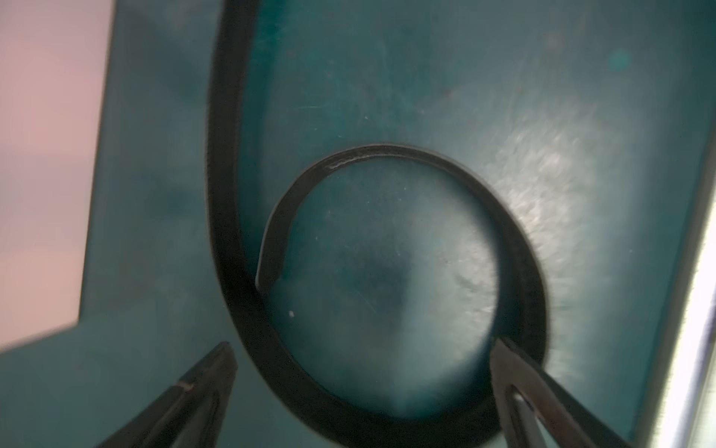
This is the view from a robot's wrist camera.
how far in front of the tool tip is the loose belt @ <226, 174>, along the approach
12.0 cm in the pointing direction.

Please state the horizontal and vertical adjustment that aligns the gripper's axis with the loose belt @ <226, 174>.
Go 9.7 cm left and 3.0 cm up.

